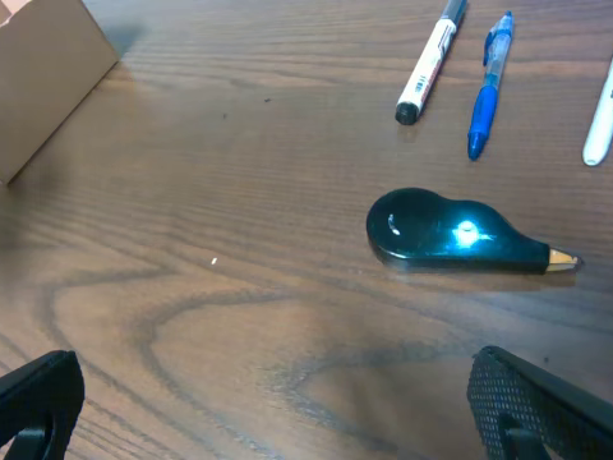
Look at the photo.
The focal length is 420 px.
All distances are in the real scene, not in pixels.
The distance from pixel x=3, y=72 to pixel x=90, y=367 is 282 millimeters.
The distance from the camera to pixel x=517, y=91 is 280 millimeters.
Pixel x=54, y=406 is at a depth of 81 millimeters.
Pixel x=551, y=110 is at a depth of 265 millimeters.
